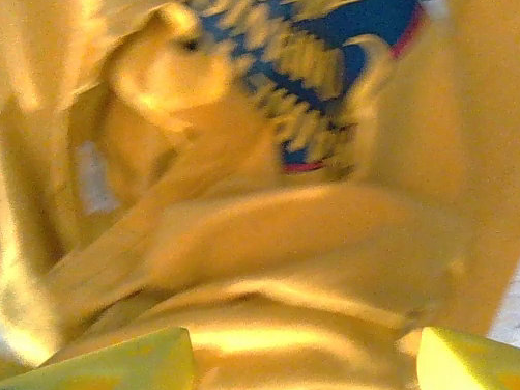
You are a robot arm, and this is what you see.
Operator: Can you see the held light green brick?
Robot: no
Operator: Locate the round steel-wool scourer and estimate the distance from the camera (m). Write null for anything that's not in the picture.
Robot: null
